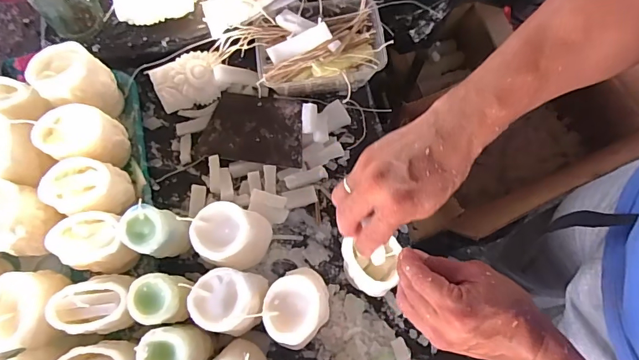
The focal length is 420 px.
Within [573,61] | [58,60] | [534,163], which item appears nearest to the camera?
[573,61]

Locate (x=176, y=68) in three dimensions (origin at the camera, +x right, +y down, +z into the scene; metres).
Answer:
(-0.191, -0.148, 0.558)

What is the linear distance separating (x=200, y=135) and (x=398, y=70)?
23.70 inches

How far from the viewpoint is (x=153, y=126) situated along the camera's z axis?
58.7cm

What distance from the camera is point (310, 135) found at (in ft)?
1.847

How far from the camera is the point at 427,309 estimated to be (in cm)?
35.4

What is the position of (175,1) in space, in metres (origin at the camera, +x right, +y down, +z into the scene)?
(-0.195, -0.240, 0.563)

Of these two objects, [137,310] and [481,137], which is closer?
[481,137]

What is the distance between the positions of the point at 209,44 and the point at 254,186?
20.4 cm

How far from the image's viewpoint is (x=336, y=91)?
1.973 feet

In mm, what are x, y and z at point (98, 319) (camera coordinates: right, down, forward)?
(-228, 143, 429)

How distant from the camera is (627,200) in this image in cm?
44.2

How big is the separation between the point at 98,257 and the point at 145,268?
0.095 metres

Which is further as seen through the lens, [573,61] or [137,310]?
[137,310]

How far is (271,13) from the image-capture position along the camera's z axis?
21.65 inches

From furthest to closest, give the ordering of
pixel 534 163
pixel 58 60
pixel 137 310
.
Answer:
pixel 534 163
pixel 58 60
pixel 137 310

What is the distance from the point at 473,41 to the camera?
4.513ft

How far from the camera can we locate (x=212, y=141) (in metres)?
0.567

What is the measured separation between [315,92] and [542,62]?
316 millimetres

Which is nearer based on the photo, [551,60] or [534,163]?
[551,60]

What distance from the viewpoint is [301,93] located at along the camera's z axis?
59.4 cm

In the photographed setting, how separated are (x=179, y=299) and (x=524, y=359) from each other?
1.067 ft

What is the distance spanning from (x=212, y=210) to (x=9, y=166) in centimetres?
23.7
